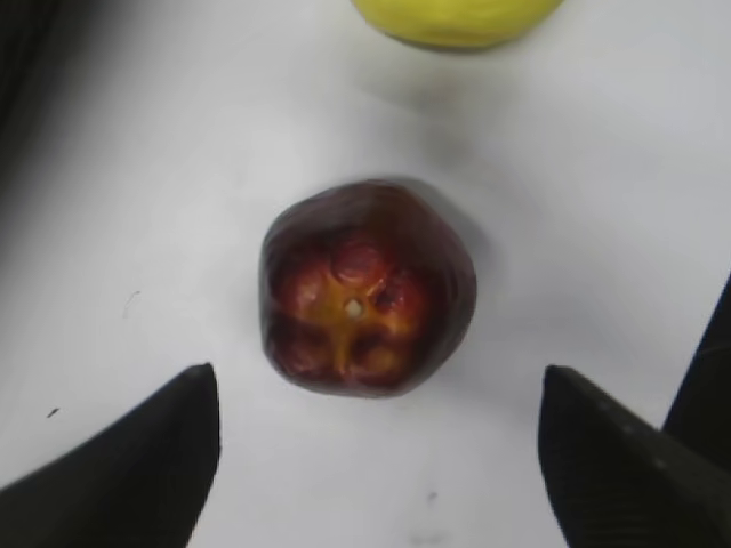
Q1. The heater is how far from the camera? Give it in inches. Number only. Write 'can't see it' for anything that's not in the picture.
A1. can't see it

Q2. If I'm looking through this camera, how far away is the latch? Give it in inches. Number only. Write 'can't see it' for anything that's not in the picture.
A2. can't see it

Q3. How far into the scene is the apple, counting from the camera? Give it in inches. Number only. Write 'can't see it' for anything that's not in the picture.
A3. 5.5

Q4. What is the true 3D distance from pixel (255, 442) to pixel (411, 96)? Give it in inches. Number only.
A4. 5.8

